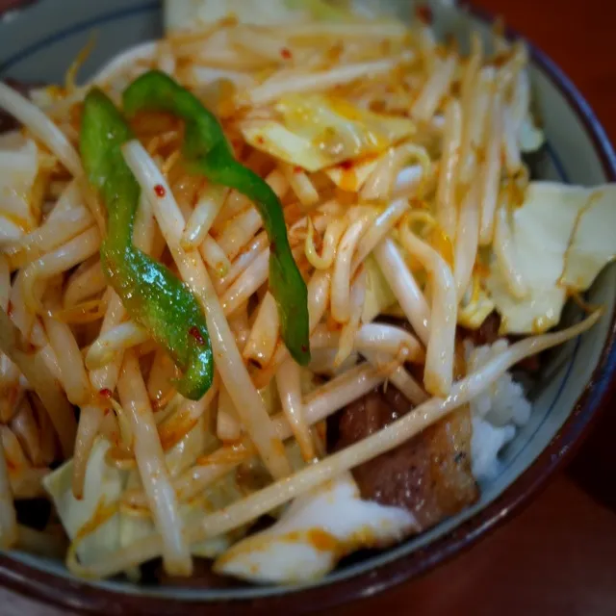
Let me know the depth of the browned meat piece near x=415, y=460.
Answer:
Roughly 170 millimeters.
Can I get the width of the browned meat piece near x=415, y=460?
Answer:
Roughly 27 millimeters.
Along whichever side is longest, how long is the stir-fried vegetable near x=136, y=266?
Answer:
It comes to about 54 millimeters.
